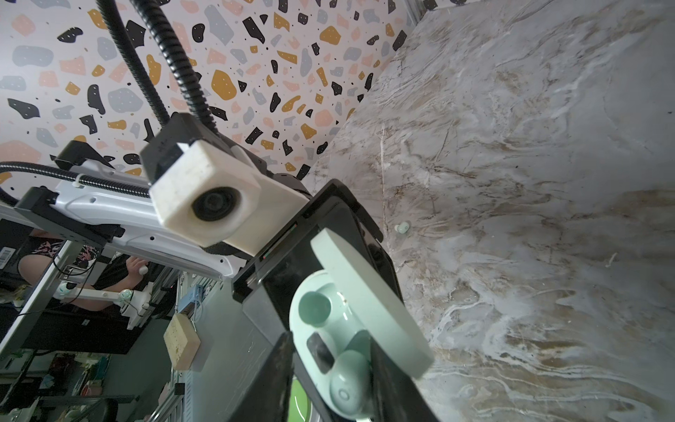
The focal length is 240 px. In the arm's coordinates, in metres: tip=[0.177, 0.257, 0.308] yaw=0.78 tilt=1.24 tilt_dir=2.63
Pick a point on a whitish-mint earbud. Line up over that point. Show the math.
Whitish-mint earbud: pixel (348, 387)
Where the gripper would land: (344, 347)
Error right in the picture ~ 0.003 m
Error up in the picture ~ -0.013 m
Picture right, in the arm's axes = (cos(yaw), sin(yaw)) = (cos(0.78), sin(0.78)) = (0.711, 0.703)
Picture up, in the arm's axes = (-sin(yaw), cos(yaw)) = (-0.703, 0.711)
Move = error right * picture right + error up * picture up = 0.003 * (0.711, 0.703) + (-0.013) * (-0.703, 0.711) = (0.011, -0.007) m
New position = tip + move = (0.177, 0.257) + (0.011, -0.007) = (0.188, 0.250) m
Distance to move = sqrt(0.011**2 + (-0.007)**2) = 0.013 m
Lined up already (within 0.02 m)? 0.013 < 0.02, so yes
